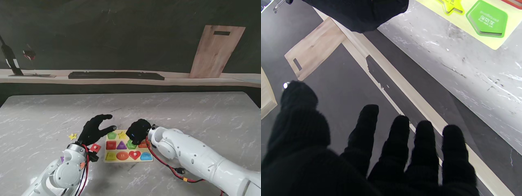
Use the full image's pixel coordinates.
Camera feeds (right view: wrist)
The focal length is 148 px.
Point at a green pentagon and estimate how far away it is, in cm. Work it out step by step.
Pixel: (487, 19)
Edges: (468, 11), (505, 30)
Span in the image = √((505 − 468)² + (30 − 11)²) = 42 px
Real span ≈ 4.6 cm
Distance from the camera = focal length × real span ÷ span in the image = 148 × 4.6 ÷ 42 = 16.2 cm
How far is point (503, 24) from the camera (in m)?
0.154
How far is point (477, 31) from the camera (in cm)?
19.1
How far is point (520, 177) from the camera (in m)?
0.364
